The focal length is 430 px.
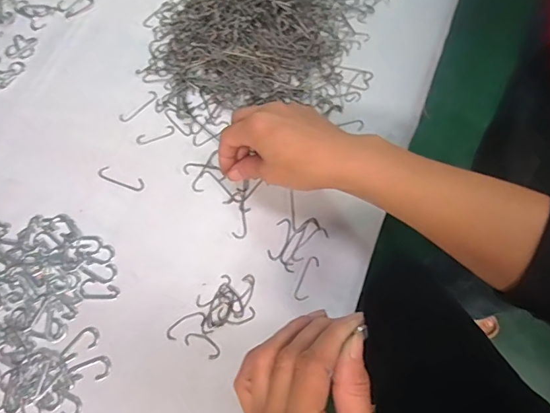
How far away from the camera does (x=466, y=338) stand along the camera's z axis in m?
0.509

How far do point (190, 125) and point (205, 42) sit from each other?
94 millimetres

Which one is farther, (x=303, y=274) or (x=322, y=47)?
(x=322, y=47)

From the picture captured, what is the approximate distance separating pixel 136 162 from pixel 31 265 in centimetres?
13.7

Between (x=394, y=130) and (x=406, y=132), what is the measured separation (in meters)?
0.013

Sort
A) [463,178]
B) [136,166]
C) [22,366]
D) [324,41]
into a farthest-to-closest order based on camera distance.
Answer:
[324,41] → [136,166] → [22,366] → [463,178]

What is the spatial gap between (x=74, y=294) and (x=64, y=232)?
61 millimetres

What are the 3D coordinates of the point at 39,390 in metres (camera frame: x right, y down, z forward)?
(-0.197, 0.154, 0.351)

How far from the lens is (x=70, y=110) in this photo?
453 mm

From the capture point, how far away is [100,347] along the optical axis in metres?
0.366

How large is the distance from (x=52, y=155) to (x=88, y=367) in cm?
21.2

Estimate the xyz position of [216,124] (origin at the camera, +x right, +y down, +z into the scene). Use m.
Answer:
(-0.059, -0.083, 0.443)

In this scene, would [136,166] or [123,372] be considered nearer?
[123,372]

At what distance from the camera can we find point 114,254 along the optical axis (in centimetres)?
39.7

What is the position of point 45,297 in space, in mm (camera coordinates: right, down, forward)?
(-207, 82, 380)

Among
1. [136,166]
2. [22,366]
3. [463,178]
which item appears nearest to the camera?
[463,178]

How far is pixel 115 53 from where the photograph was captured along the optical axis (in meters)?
0.478

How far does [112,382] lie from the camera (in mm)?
355

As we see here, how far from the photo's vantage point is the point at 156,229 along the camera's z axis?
40.5cm

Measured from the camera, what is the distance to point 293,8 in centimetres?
47.3

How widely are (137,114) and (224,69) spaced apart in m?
0.102

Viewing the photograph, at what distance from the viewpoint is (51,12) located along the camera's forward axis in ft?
1.636

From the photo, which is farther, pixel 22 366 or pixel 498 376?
pixel 498 376
